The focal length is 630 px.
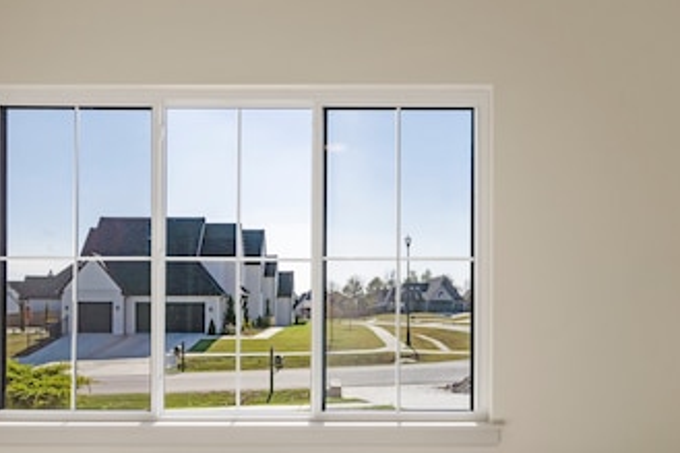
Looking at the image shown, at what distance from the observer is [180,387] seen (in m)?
3.00

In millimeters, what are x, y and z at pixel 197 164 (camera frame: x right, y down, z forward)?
(-697, -291, 3131)

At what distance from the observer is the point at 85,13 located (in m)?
3.11

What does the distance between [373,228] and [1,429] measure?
1.98 m

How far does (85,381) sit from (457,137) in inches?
85.6

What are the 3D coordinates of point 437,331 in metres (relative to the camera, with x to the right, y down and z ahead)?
(0.47, 0.52, 3.02)

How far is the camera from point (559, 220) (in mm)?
2978

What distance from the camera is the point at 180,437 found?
9.29 feet

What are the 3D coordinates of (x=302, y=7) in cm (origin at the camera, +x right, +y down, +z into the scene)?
(-18, -101, 310)

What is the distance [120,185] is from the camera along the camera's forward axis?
312 centimetres

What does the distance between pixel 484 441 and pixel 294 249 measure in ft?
4.21

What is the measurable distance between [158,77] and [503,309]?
6.42 feet

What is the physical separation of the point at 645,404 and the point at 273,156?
2.13 m

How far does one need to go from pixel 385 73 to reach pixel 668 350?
6.10 ft

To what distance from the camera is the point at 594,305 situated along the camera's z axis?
2.93 metres

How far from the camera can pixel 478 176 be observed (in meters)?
3.11

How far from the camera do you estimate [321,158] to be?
10.2 feet

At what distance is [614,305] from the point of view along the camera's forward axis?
2.93 m
